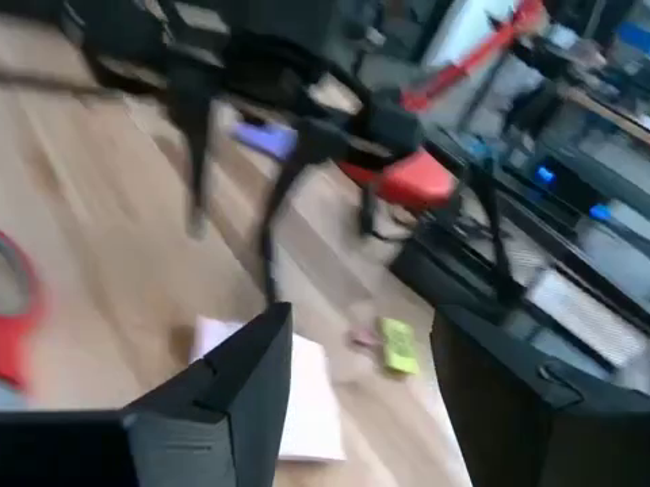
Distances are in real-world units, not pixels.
Estimate the distance that separates the spot at pixel <396, 195> and the spot at pixel <577, 65>.
3104 millimeters

Give an estimate of the distance between the spot at pixel <332, 341> and the spot at pixel <435, 150>.
434 millimeters

What distance separates the spot at pixel <332, 341> from the camera?
290 millimeters

Under 700 millimeters from the camera, the spot at pixel <396, 195>?
yes

Say the depth of the spot at pixel <630, 53>.
2909 millimeters

